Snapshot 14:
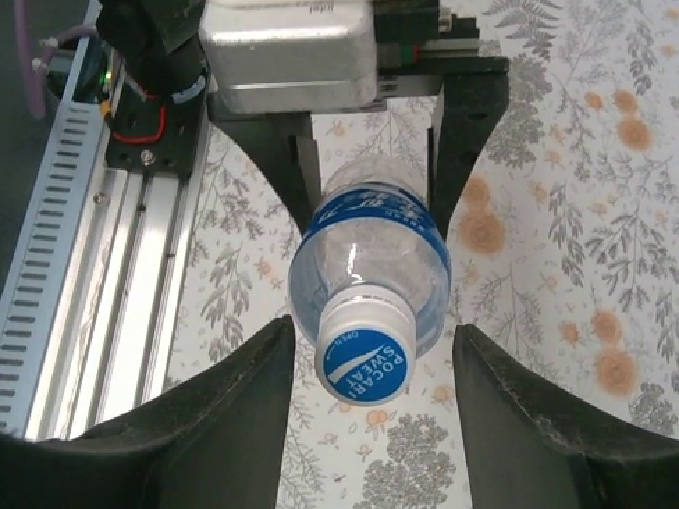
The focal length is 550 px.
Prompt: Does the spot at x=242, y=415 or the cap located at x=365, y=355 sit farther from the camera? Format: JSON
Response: {"value": "cap located at x=365, y=355"}

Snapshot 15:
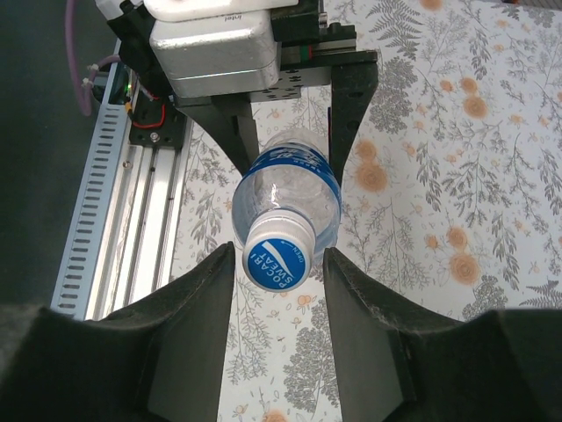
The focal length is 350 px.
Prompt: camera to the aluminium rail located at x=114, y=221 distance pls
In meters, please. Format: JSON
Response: {"value_m": 0.432}

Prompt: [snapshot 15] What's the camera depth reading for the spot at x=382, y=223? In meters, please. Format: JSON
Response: {"value_m": 0.466}

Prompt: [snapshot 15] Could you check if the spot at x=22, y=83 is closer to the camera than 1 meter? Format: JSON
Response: {"value": true}

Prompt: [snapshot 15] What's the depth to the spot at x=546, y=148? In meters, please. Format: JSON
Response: {"value_m": 0.531}

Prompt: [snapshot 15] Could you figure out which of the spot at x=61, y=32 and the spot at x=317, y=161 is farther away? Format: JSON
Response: {"value": "spot at x=61, y=32"}

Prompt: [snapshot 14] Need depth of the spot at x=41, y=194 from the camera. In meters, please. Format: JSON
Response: {"value_m": 0.465}

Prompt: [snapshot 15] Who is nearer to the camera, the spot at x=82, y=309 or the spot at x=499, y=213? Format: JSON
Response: {"value": "spot at x=82, y=309"}

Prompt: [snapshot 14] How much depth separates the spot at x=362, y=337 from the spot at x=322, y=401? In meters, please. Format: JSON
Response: {"value_m": 0.276}

